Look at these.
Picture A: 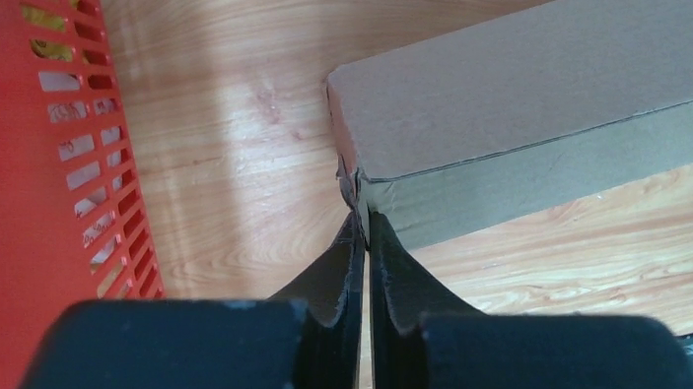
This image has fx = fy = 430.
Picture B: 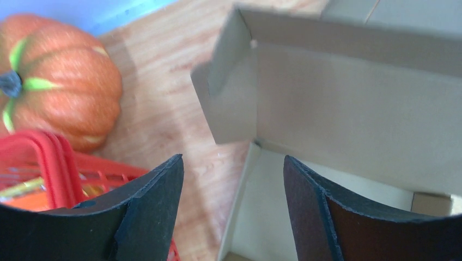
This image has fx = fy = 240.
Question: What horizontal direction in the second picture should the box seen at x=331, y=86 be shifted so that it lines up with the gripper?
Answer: left

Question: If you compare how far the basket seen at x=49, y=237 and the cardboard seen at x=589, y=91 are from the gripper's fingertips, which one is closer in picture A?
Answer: the cardboard

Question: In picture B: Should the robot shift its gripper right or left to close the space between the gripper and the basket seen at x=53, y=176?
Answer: left

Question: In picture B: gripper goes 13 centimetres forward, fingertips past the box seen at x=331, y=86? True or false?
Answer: true

